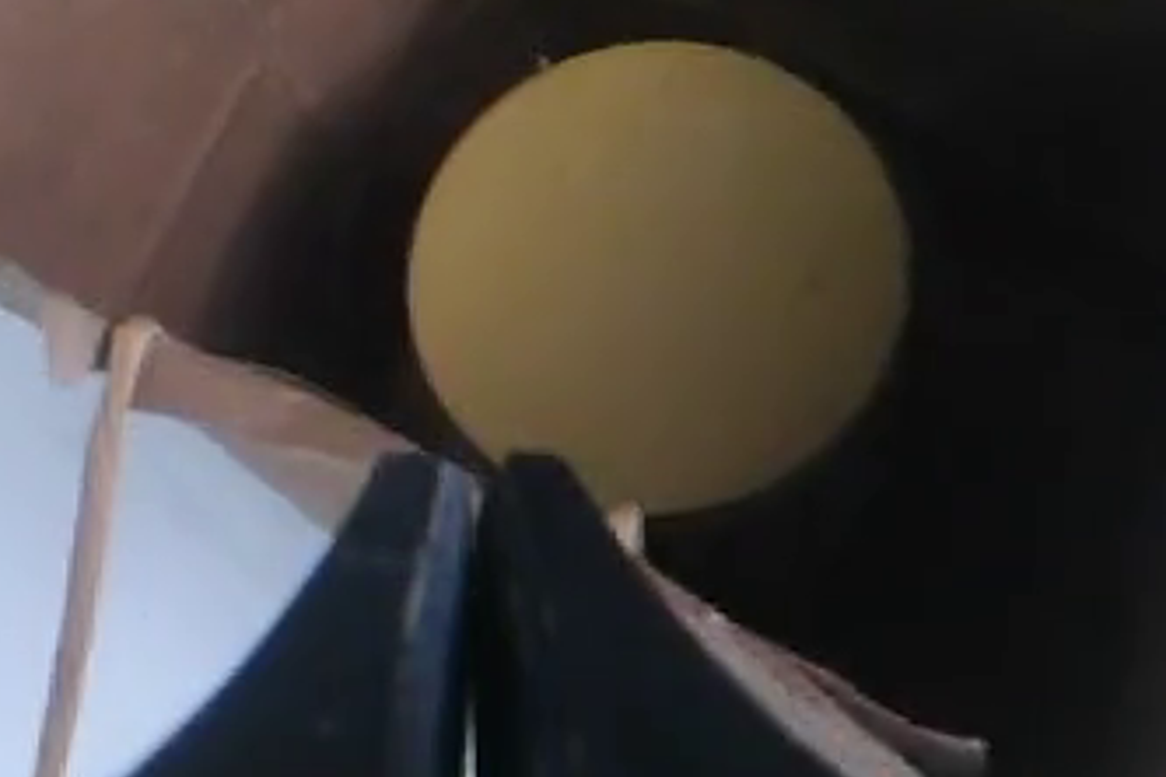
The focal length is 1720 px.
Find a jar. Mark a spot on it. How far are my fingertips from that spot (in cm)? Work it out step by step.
Where the fingertips would meet: pixel (465, 674), depth ≈ 12.0 cm
Jar: pixel (660, 327), depth ≈ 30.6 cm
Ahead = object depth − fingertip depth = 30.6 − 12.0 = 18.6 cm
Right of the fingertips ≈ 3.7 cm
Down from the fingertips ≈ -0.9 cm
Distance = √(ahead² + right² + down²) = √(18.6² + 3.7² + (-0.9)²) = 19.0 cm
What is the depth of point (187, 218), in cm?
33.3
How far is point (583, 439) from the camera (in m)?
0.30
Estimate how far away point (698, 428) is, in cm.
29.8
